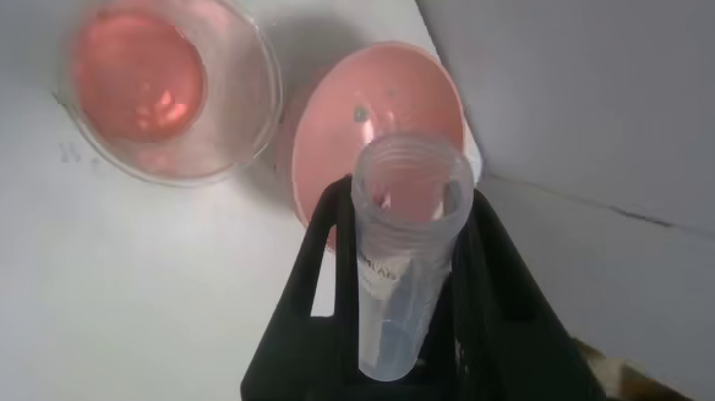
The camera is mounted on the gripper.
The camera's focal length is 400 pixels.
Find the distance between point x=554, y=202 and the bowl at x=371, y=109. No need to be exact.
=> ~0.23 meters
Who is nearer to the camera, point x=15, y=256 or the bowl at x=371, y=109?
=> Point x=15, y=256
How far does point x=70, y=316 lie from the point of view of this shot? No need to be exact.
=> ~0.25 meters
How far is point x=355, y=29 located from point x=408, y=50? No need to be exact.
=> ~0.08 meters
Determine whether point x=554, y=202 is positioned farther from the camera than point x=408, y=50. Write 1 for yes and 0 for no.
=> 1
